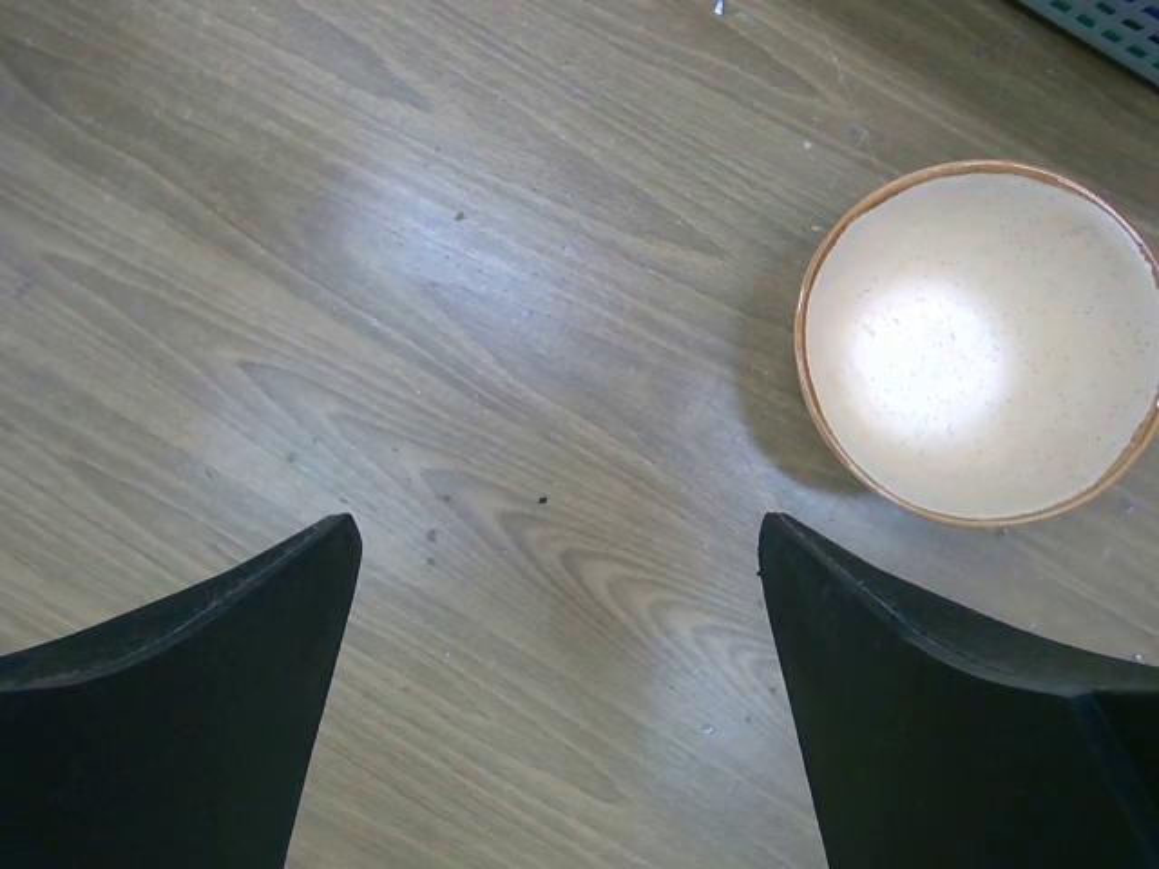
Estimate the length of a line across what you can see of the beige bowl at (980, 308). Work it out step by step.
Actual size ≈ 11.1 cm
Opposite edges: (977, 162), (977, 525)
Apparent size = 525 − 162 = 363 px
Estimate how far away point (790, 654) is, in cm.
12.8
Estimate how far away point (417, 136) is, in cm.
28.9
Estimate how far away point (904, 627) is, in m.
0.09
